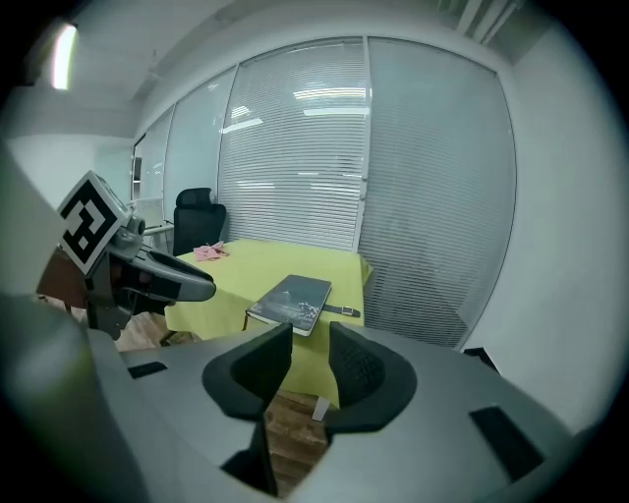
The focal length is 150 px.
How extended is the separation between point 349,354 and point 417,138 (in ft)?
3.273

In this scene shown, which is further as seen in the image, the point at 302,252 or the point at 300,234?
the point at 300,234

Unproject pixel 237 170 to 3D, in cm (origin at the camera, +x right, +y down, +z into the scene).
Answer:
(-54.6, -55.8, 91.0)

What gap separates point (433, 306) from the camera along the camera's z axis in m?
0.770

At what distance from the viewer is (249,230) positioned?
0.988 m

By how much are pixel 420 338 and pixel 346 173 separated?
1.212 meters

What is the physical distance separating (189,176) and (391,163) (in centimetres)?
163.6

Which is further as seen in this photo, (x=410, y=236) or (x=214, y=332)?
(x=410, y=236)

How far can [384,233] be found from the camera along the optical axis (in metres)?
0.773

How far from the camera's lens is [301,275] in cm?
48.9

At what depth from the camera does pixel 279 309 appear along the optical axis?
297mm

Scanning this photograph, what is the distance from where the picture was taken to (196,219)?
0.934 meters

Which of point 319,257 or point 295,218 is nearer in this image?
point 319,257

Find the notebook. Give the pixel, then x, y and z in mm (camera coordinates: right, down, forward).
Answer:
(292, 299), at (-52, 118, 338)

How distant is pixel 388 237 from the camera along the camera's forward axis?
770 millimetres

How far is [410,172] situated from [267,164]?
838 millimetres

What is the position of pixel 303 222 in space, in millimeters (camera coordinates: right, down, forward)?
(-68, -159, 873)

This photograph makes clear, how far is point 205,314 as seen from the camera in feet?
1.362
